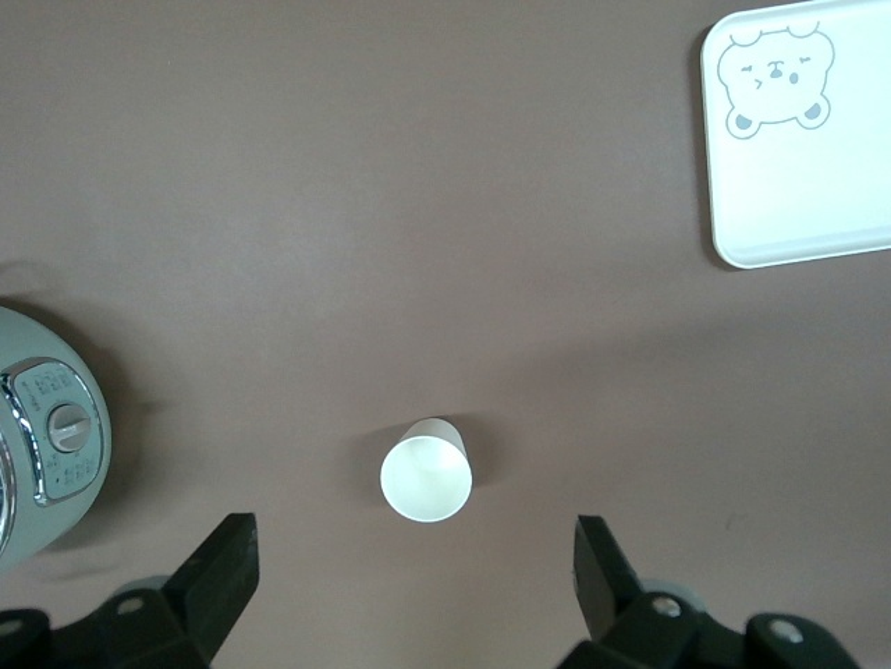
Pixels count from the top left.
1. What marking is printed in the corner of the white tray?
A cartoon bear outline
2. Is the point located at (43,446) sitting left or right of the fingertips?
left
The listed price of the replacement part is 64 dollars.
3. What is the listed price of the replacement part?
The listed price of the replacement part is 64 dollars.
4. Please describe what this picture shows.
The picture shows a white cup on a plain greyish-brown surface, with a white tray at the upper right, part of a pale green appliance with a knob at the left, and two black gripper fingers at the bottom.
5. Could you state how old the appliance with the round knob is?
The age of the appliance cannot be determined from the photo.
